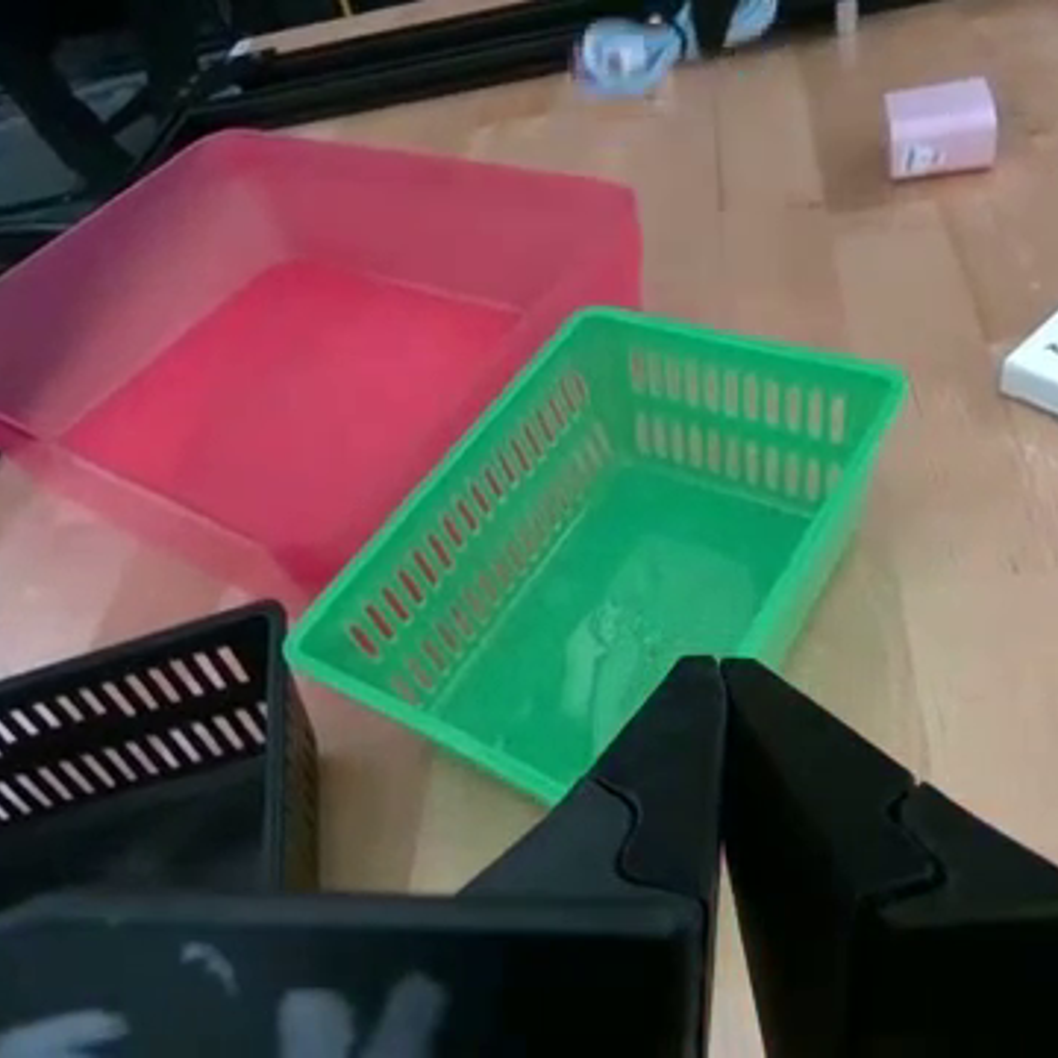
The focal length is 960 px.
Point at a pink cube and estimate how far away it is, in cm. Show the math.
Pixel: (938, 116)
Endpoints: (892, 134), (993, 120)
Apparent size = √((993 - 892)² + (134 - 120)²) = 102 px
Real size ≈ 4.2 cm
Depth = focal length × real size / apparent size = 960 × 4.2 / 102 = 39.5 cm
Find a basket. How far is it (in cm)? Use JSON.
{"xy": [618, 539], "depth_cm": 32.0}
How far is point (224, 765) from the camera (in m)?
0.290
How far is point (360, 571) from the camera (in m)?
0.259
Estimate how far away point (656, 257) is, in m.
0.429
